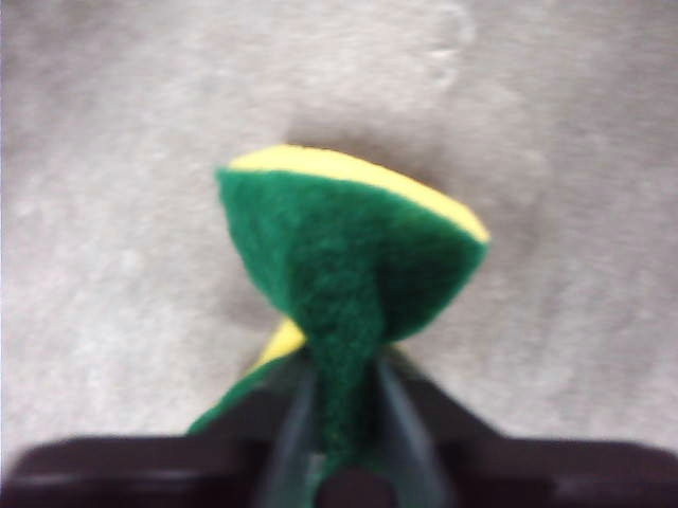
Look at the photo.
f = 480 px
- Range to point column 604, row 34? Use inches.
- Estimated at 5.0in.
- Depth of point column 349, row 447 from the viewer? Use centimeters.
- It's roughly 10.7cm from the lens.
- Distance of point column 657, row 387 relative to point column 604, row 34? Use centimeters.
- 9.9cm or so.
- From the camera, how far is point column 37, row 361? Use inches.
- The camera is 6.1in from point column 37, row 361.
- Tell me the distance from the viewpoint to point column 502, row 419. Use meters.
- Its depth is about 0.142m.
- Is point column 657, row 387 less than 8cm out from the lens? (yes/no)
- No.
